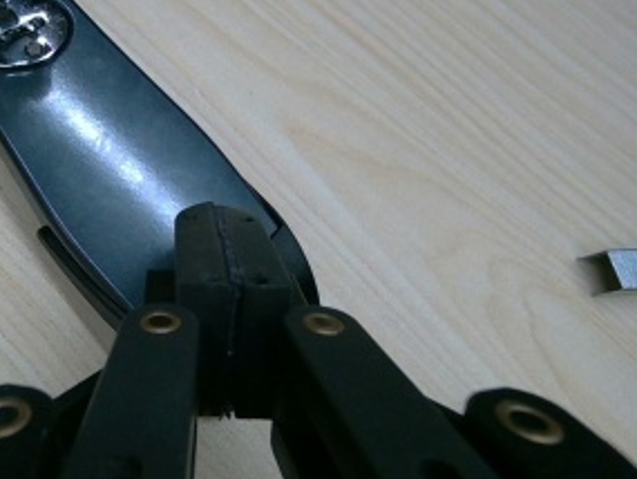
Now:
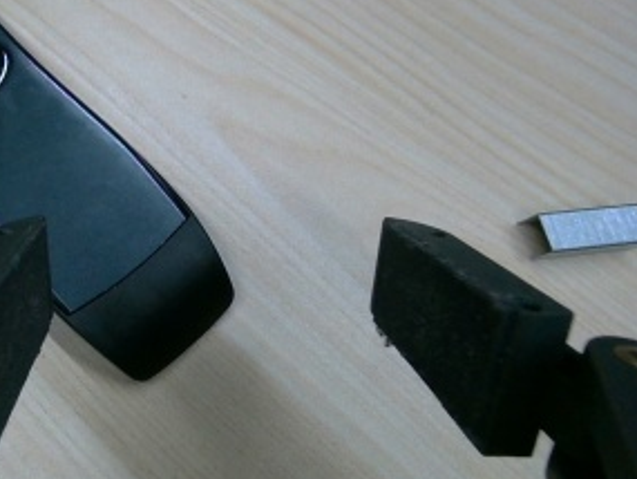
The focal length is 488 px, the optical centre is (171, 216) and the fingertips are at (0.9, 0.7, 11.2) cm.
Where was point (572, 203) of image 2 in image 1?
[622, 242]
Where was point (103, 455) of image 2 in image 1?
out of view
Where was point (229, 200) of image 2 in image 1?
[302, 210]
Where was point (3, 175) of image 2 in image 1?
[62, 156]
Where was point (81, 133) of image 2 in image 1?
[157, 118]
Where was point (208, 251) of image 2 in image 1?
[302, 265]
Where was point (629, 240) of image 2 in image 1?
out of view
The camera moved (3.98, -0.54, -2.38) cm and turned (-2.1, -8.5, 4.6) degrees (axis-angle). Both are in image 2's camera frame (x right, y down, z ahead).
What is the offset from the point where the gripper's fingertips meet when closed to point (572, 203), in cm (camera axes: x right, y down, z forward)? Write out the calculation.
Same point in image 1: (622, 242)
Lens distortion: small
With the camera's turn undone = (622, 242) rotated by (2.1, 8.5, -4.6) degrees = (779, 181)
Parallax in x = 779 - 572 = 207 px
Pixels from centre = 779 - 171 = 608 px
Depth = (focal length * move right - pixels from centre * move ahead) / parallax = (488 * 3.98 - 608 * (-2.38)) / 207 = (1942.24 - (-1447.04)) / 207 = 3389.28 / 207 = 16.4 cm
Right of the camera ≈ 13.7 cm
Down from the camera ≈ -0.5 cm
Offset = (right, down, depth) - fingertips = (13.7, -0.5, 16.4) - (0.9, 0.7, 11.2) = (12.8, -1.2, 5.2) cm
Between the fingers? no
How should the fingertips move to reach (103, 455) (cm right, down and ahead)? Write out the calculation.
Same point in image 1: out of view, so can't triangulate
Depth by eye ≈ 13.2 cm
Right of the camera = (x - centre x) * depth / focal length = (103 - 171) * 13.2 / 488 = -1.8 cm
Down from the camera = (y - centre y) * depth / focal length = (455 - 216) * 13.2 / 488 = 6.5 cm
Offset = (right, down, depth) - fingertips = (-1.8, 6.5, 13.2) - (0.9, 0.7, 11.2) = (-2.7, 5.8, 2.0) cm
Between the fingers? no
